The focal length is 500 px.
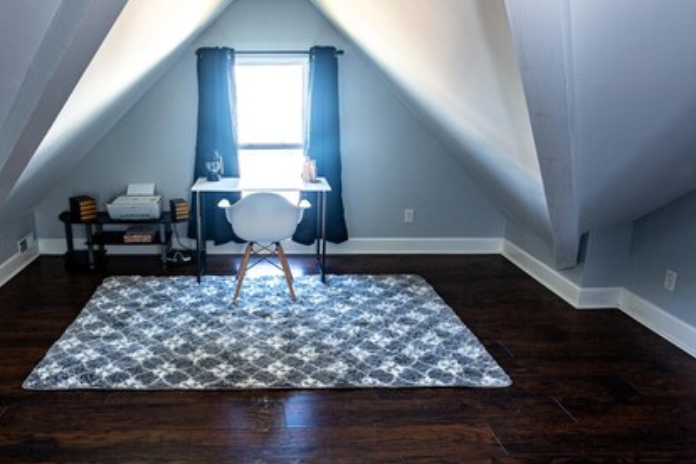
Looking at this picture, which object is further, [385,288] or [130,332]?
[385,288]

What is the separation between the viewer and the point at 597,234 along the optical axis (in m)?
3.42

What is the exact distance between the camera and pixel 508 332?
3.20m

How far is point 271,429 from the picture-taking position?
2.16 m

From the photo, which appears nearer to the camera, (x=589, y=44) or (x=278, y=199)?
(x=589, y=44)

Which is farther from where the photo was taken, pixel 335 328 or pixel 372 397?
pixel 335 328

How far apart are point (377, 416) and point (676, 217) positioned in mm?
2109

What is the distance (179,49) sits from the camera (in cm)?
362

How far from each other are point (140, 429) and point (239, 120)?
2.79m

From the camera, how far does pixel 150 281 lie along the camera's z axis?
3.66 metres

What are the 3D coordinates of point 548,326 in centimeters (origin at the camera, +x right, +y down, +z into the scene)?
(119, 56, 330)

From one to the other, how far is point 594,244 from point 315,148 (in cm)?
214

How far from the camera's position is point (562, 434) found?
7.52ft

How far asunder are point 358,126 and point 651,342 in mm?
2495

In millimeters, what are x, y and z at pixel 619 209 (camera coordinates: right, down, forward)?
(1414, -135, 2877)

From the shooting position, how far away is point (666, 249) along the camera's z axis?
3235mm

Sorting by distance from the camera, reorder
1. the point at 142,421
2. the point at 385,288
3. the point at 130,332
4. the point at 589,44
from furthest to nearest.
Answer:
the point at 385,288
the point at 130,332
the point at 142,421
the point at 589,44

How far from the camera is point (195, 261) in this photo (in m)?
4.20

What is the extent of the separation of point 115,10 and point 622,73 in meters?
1.64

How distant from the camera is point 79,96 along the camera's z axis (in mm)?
2146

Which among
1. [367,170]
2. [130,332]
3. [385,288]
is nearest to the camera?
[130,332]

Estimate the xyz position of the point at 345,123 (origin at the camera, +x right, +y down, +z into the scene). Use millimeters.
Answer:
(-39, -946, 4282)

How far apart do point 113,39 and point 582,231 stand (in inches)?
102
